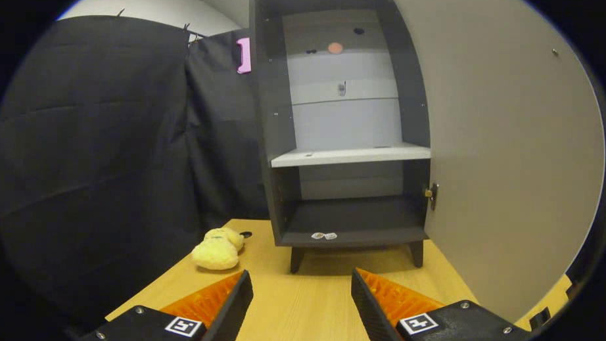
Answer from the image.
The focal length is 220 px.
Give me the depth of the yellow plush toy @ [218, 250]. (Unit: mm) 462
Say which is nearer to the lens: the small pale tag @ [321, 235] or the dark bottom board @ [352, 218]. small pale tag
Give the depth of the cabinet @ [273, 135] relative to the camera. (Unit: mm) 462
